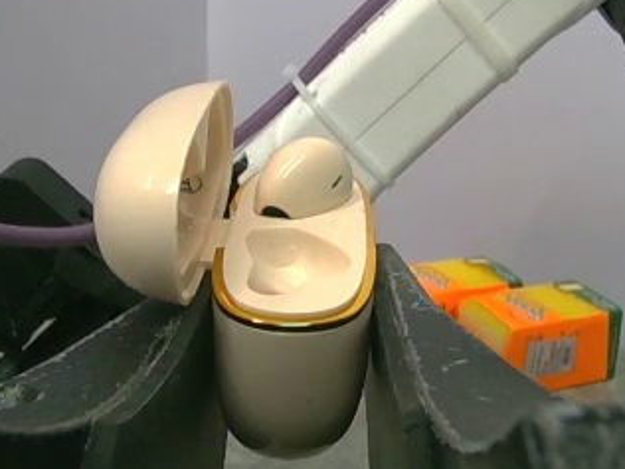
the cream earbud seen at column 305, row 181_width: 0.6 inches.
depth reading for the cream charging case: 4.3 inches.
